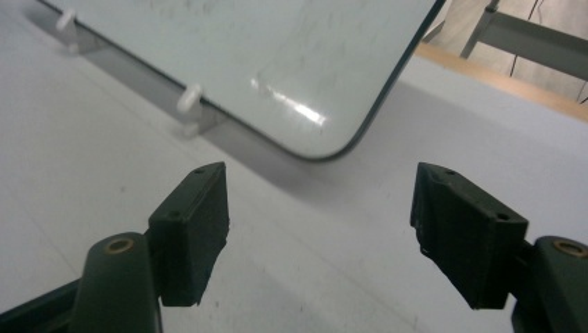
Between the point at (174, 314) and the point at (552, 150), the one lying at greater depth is the point at (552, 150).
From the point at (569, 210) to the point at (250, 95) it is 251 mm.
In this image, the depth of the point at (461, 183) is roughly 83 mm.
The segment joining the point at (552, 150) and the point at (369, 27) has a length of 221 mm.
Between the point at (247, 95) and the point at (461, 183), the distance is 153 mm.
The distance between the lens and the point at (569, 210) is 226 mm.
